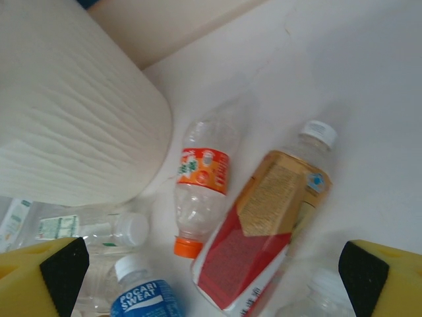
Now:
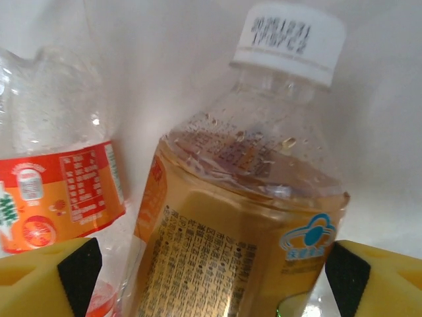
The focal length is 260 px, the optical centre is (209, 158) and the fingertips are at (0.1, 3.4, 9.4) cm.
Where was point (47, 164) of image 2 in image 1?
[216, 154]
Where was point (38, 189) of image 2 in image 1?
[209, 161]
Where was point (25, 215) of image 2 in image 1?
[200, 169]
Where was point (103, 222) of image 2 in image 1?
[220, 189]
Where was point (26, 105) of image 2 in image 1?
[218, 132]
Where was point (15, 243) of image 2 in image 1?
[190, 179]
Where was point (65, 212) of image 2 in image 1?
[214, 175]
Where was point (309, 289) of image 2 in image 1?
[313, 206]
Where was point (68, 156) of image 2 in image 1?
[222, 154]
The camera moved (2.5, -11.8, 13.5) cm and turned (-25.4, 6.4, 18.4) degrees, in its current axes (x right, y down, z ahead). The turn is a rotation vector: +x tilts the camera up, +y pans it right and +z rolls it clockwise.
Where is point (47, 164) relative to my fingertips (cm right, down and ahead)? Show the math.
In image 1: (216, 154)
Lens distortion: small
With the camera's turn undone = (216, 154) rotated by (25.4, -6.4, -18.4) degrees = (164, 34)
Shift in y = 34 − 164 = -130 px
Pixels from centre = 34 − 158 = -124 px
Depth = (focal length × move down − pixels from centre × move ahead) / shift = (260 × (-11.8) − (-124) × 13.5) / (-130) = (-3068 − (-1674)) / (-130) = -1394 / (-130) = 10.7 cm
Right of the camera = (x − centre x) × depth / focal length = (47 − 209) × 10.7 / 260 = -6.7 cm
Down from the camera = (y − centre y) × depth / focal length = (164 − 158) × 10.7 / 260 = 0.2 cm
From the fingertips = (right, down, depth) − fingertips = (-6.7, 0.2, 10.7) − (0.1, 3.4, 9.4) = (-6.8, -3.2, 1.3) cm
Between the fingers? no
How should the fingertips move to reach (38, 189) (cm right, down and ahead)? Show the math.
In image 1: (209, 161)
Lens distortion: small
With the camera's turn undone = (209, 161) rotated by (25.4, -6.4, -18.4) degrees = (159, 45)
Shift in y = 45 − 189 = -144 px
Pixels from centre = 45 − 158 = -113 px
Depth = (focal length × move down − pixels from centre × move ahead) / shift = (260 × (-11.8) − (-113) × 13.5) / (-144) = (-3068 − (-1525.5)) / (-144) = -1542.5 / (-144) = 10.7 cm
Right of the camera = (x − centre x) × depth / focal length = (38 − 209) × 10.7 / 260 = -7.0 cm
Down from the camera = (y − centre y) × depth / focal length = (189 − 158) × 10.7 / 260 = 1.3 cm
From the fingertips = (right, down, depth) − fingertips = (-7.0, 1.3, 10.7) − (0.1, 3.4, 9.4) = (-7.1, -2.1, 1.3) cm
Between the fingers? no
